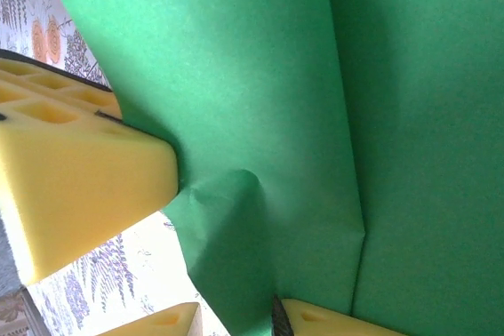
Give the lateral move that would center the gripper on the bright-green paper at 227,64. 0.1 in to the left.
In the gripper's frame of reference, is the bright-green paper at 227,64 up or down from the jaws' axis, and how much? 2.5 in up.
